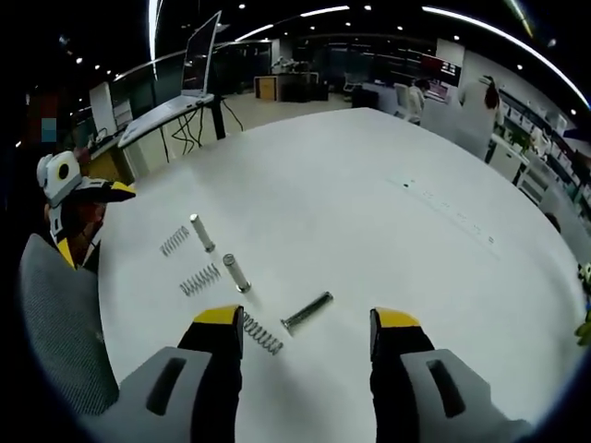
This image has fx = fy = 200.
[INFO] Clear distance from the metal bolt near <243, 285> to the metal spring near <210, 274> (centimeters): 3.3
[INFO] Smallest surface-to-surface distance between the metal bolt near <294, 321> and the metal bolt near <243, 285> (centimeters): 5.0
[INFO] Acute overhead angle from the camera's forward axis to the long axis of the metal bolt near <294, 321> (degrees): 53
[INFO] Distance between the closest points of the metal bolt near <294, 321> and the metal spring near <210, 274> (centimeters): 9.4
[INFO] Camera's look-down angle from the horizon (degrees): 46
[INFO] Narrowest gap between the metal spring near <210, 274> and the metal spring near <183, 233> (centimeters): 6.0
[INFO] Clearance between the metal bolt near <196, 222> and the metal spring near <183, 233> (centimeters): 5.0
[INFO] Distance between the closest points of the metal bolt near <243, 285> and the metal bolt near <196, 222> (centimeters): 6.9
